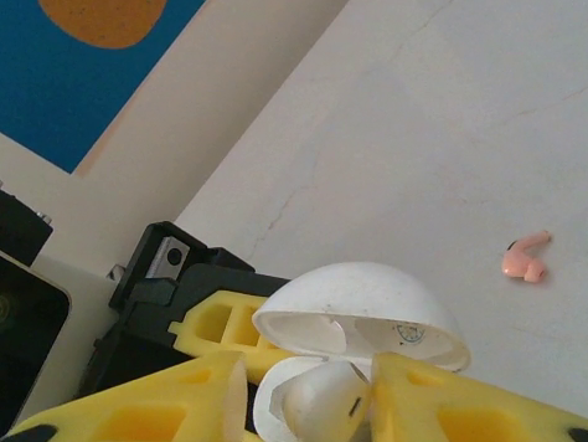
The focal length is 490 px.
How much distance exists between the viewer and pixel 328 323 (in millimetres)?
103

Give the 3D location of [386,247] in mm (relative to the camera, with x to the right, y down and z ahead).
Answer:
(67, 19, 353)

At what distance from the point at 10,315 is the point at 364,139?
0.362 meters

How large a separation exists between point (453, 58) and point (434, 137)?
0.086 metres

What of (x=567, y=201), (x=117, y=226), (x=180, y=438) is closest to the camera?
(x=180, y=438)

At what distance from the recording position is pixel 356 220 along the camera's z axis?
1.282ft

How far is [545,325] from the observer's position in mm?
246

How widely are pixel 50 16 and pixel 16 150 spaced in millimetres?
166

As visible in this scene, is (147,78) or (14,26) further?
(147,78)

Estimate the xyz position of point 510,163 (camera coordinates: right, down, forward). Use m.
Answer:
(0.141, -0.038, 0.313)

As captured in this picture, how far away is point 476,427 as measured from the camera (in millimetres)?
72

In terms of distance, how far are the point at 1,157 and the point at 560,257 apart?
61.0 centimetres

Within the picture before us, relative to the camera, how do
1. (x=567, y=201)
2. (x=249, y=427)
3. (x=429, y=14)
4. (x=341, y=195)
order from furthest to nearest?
(x=429, y=14), (x=341, y=195), (x=567, y=201), (x=249, y=427)

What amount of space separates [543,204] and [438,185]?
3.16 inches

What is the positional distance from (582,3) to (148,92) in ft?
1.635

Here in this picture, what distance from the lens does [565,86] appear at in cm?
31.3

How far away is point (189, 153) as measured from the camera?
2.262ft

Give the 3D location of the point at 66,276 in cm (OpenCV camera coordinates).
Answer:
(-7.1, 1.7, 15.3)

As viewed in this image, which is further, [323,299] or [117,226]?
[117,226]

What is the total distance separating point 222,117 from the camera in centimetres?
69.0

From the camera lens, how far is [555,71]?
1.064 ft

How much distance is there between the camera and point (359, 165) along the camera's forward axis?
42.6 cm

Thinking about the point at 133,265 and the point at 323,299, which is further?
the point at 133,265
